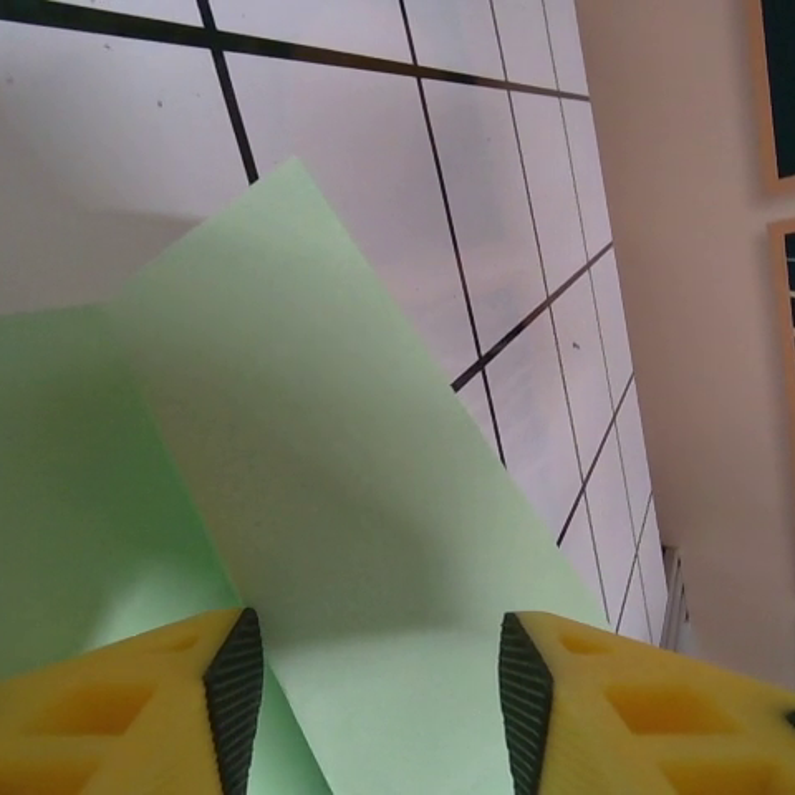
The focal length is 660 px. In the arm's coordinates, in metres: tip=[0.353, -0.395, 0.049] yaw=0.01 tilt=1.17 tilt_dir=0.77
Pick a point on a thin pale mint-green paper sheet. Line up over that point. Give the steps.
Thin pale mint-green paper sheet: at (368, 522)
Going straight down, the gripper lands at: (381, 639)
Gap right in the picture ≈ -0.004 m
Gap up in the picture ≈ 0.017 m
Picture right, in the arm's axes = (cos(yaw), sin(yaw)) = (cos(0.01), sin(0.01)) = (1.000, 0.010)
Picture up, in the arm's axes = (-sin(yaw), cos(yaw)) = (-0.010, 1.000)
Move = gap right × picture right + gap up × picture up = -0.004 × (1.000, 0.010) + 0.017 × (-0.010, 1.000) = (-0.004, 0.017) m
Goal = tip + move = (0.353, -0.395) + (-0.004, 0.017) = (0.349, -0.378) m
Distance to move = √((-0.004)² + 0.017²) = 0.017 m
Lined up before the move (within 0.02 m)? 0.017 < 0.02, so yes
